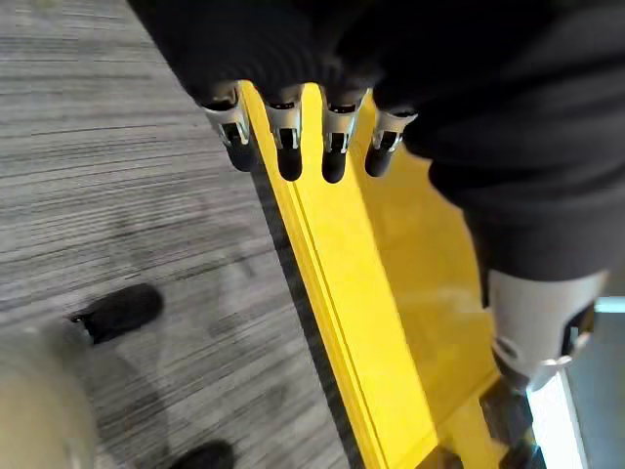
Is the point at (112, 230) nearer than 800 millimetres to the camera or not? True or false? true
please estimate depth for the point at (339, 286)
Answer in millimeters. 487
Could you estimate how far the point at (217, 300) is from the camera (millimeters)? 594
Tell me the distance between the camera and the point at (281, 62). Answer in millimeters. 69
